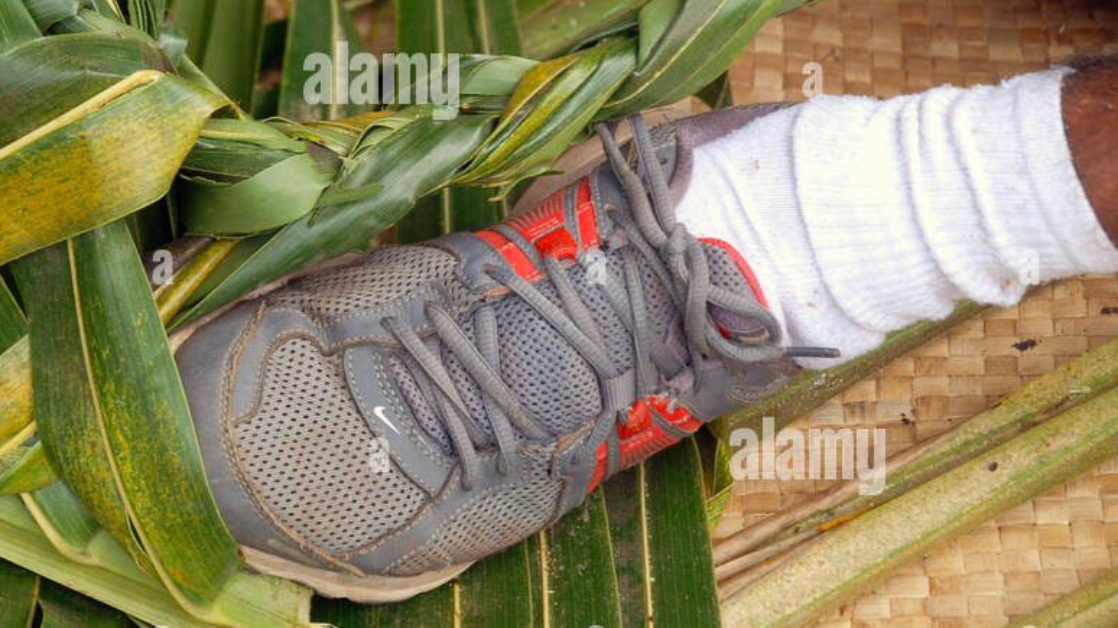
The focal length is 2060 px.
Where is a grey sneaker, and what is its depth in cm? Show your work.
Pixel: (475, 377)
Opposite edges: (217, 495), (740, 259)
Span in pixels = sqrt((740 - 217)**2 + (495 - 259)**2) = 574 px
Real span ~ 20.7 cm
Distance from the camera = focal length * real span / span in pixels = 2060 * 20.7 / 574 = 74.3 cm
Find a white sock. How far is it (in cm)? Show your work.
Pixel: (900, 207)
Opposite edges: (682, 223), (1084, 192)
Span in pixels = sqrt((1084 - 682)**2 + (223 - 192)**2) = 403 px
Real span ~ 14.5 cm
Distance from the camera = focal length * real span / span in pixels = 2060 * 14.5 / 403 = 74.1 cm
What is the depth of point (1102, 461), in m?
0.799
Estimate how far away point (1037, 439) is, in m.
0.795
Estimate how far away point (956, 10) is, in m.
0.947
